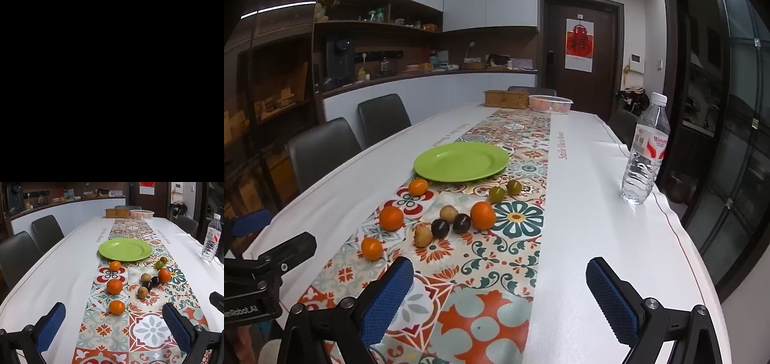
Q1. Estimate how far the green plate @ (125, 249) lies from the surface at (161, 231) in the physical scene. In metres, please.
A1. Approximately 0.428 m.

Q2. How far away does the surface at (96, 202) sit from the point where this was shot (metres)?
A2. Around 1.884 m.

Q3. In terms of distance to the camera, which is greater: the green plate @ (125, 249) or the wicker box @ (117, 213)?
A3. The wicker box, it's more distant.

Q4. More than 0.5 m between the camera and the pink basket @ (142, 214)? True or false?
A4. true

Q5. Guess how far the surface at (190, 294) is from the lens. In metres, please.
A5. Somewhere near 0.274 m.

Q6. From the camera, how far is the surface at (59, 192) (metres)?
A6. It's about 1.815 m away.

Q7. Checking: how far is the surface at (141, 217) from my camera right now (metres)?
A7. I'd estimate 1.110 m.

